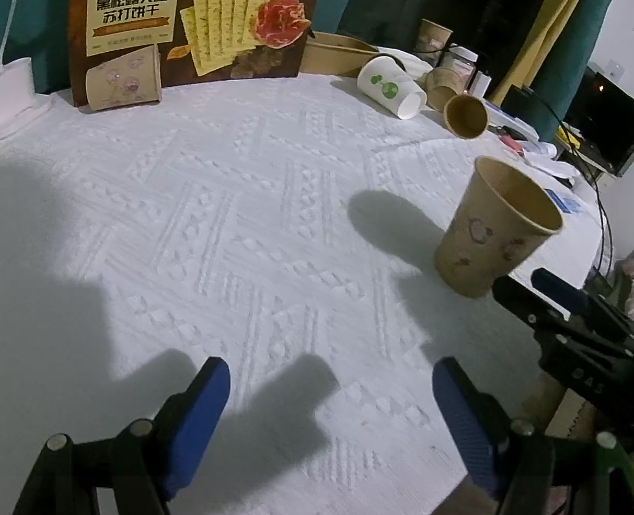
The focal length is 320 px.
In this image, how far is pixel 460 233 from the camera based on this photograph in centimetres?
20.0

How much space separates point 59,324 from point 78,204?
0.103 meters

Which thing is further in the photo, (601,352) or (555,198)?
(555,198)

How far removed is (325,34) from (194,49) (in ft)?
0.967

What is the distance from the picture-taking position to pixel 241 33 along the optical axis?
0.347 meters

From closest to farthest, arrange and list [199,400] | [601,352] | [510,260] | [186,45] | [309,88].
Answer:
[199,400] → [601,352] → [510,260] → [186,45] → [309,88]

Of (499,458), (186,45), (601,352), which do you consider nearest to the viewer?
(499,458)

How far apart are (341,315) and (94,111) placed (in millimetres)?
364

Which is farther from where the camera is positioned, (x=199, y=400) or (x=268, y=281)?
(x=268, y=281)

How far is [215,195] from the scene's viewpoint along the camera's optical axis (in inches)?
9.04

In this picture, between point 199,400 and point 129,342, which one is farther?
point 129,342

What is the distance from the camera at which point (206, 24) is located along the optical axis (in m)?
0.311

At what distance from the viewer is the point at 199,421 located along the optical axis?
83mm

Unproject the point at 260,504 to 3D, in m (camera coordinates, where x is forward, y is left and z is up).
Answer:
(0.109, 0.026, -0.108)

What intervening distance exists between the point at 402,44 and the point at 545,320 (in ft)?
4.546

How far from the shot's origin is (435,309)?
20.6cm

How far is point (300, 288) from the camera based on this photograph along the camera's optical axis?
19.2 centimetres

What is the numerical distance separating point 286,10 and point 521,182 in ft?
1.245

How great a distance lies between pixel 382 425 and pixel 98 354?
0.504 feet

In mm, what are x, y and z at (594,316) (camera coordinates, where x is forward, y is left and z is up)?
(176, -214, -42)

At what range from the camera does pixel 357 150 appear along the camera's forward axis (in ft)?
1.057

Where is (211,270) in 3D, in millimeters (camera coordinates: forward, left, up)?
(186, 64, -7)

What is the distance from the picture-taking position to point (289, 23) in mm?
367
